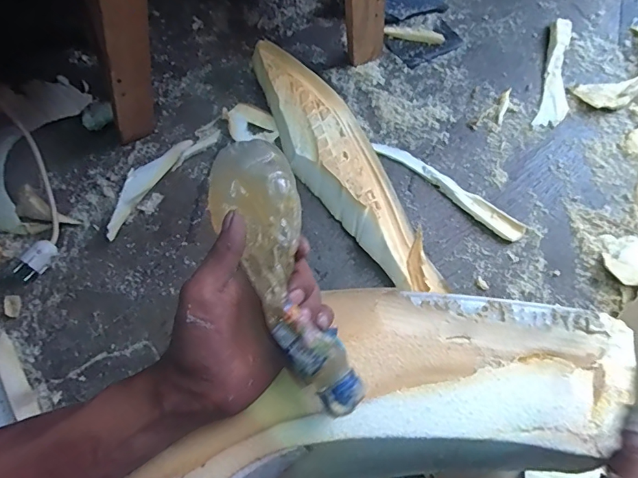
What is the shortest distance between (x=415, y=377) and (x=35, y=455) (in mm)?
277

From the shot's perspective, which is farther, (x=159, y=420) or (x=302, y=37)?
(x=302, y=37)

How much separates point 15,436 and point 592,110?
890 millimetres

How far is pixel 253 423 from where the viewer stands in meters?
0.338

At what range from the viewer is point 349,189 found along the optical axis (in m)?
0.679

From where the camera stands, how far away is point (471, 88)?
79.3 cm

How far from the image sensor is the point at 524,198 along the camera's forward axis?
28.86 inches

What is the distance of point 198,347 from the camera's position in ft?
0.942

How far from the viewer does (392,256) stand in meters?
0.647

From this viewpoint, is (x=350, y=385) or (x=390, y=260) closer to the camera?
(x=350, y=385)

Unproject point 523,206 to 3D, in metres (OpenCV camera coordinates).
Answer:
(0.316, -0.051, 0.729)

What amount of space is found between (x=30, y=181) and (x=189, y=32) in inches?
14.38

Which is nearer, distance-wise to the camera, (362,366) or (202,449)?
(202,449)

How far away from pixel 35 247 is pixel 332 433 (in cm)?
50.0

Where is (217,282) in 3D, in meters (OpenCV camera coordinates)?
(-0.067, 0.028, 0.297)

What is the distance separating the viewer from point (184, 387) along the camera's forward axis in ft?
0.964

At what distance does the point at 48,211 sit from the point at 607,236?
833mm

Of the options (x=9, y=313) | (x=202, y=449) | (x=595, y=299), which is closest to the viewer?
(x=202, y=449)

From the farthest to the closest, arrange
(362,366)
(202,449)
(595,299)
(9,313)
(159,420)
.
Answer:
(595,299), (9,313), (362,366), (202,449), (159,420)

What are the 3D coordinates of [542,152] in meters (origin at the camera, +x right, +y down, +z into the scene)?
(0.359, -0.140, 0.760)

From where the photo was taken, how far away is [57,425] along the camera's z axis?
0.936 ft

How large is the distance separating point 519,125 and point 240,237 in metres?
0.633

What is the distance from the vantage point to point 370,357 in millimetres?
373
